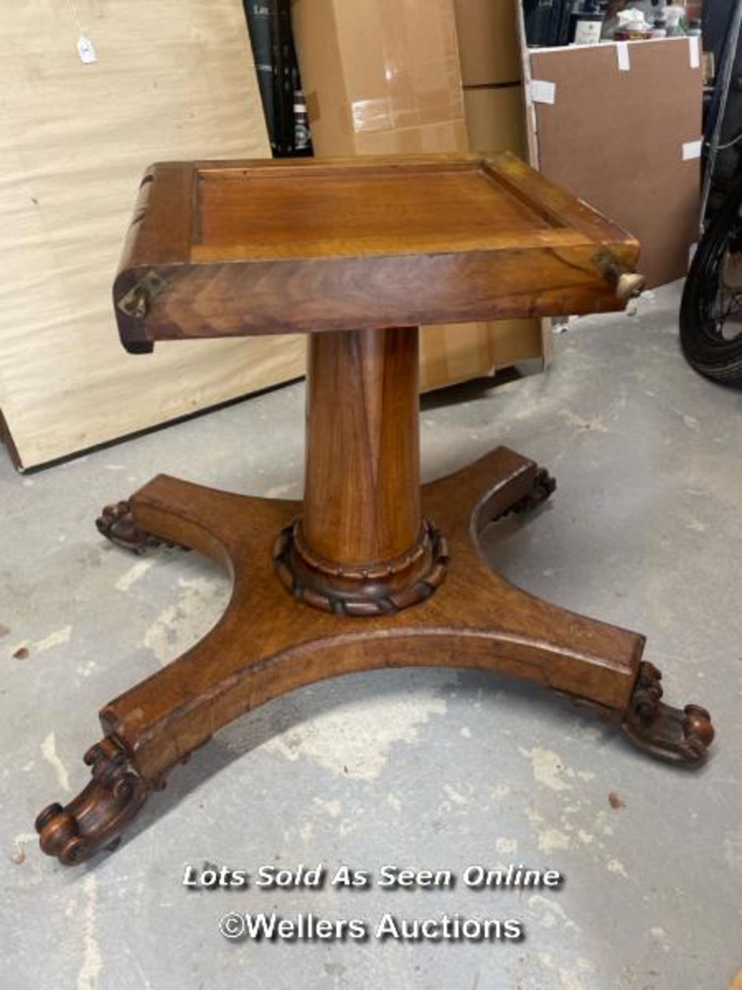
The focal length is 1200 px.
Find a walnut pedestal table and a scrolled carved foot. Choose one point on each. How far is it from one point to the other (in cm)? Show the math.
Walnut pedestal table: pixel (358, 451), depth ≈ 134.3 cm
Scrolled carved foot: pixel (94, 807), depth ≈ 127.7 cm
Difference in the image plane ≈ 47.1 cm
Depth difference = 134.3 - 127.7 = 6.6 cm
Total distance = √(difference in the image plane² + depth difference²) = √(47.1² + 6.6²) = 47.6 cm
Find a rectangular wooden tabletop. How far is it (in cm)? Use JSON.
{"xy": [355, 248], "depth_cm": 110.3}
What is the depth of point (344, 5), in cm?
184.4
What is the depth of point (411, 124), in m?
1.94
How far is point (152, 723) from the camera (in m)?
1.28
